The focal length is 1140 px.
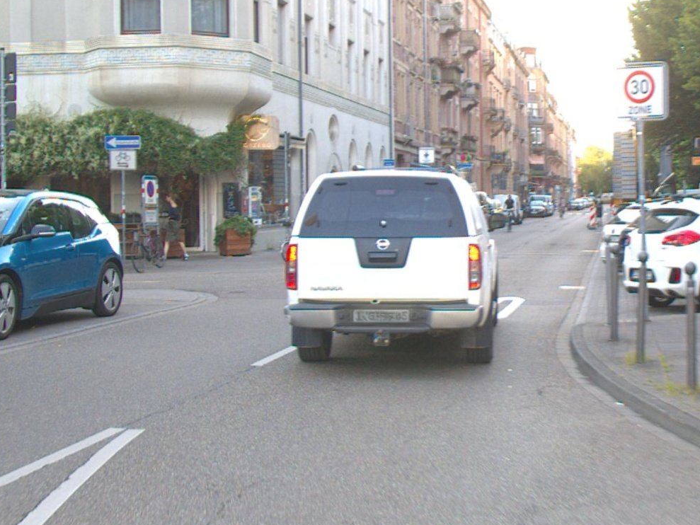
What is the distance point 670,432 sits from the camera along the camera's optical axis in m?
7.52

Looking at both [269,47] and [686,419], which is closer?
[686,419]

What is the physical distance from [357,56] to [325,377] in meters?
37.0

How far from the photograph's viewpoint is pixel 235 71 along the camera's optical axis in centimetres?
3011

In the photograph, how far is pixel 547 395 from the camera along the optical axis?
9.15 metres

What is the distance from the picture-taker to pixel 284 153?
3699cm

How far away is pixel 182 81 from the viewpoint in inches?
1156

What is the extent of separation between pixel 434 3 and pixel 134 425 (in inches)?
2285

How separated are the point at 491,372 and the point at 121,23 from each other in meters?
21.8

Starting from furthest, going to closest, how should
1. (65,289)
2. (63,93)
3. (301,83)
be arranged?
(301,83)
(63,93)
(65,289)

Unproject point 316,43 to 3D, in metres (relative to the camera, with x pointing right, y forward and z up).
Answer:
(-1.19, 40.06, 7.29)

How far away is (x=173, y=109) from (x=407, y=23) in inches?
1164

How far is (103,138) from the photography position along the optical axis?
29.2m

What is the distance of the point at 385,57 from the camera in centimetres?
5165

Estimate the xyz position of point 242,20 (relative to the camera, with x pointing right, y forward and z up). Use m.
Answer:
(-2.80, 30.22, 6.04)

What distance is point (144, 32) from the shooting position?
98.2 feet

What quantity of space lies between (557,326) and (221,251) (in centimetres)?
1857

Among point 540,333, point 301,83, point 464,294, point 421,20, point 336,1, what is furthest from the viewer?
point 421,20

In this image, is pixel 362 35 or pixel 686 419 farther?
pixel 362 35

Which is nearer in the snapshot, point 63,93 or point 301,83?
point 63,93

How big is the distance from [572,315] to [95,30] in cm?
1836

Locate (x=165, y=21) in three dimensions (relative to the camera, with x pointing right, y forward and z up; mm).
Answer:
(-4619, 29261, 5799)

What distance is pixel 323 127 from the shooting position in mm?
40597
